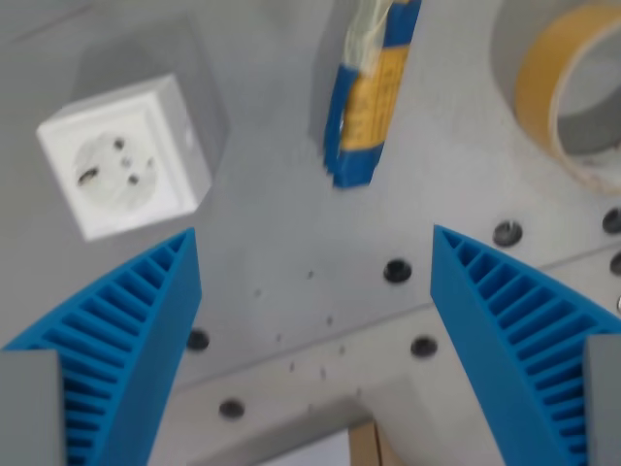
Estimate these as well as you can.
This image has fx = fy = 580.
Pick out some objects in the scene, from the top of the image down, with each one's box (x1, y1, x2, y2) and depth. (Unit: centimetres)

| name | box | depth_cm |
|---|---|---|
| blue and yellow package | [324, 0, 421, 188] | 29.6 |
| yellow tape roll | [515, 5, 621, 193] | 29.5 |
| white power socket | [38, 75, 212, 241] | 30.6 |

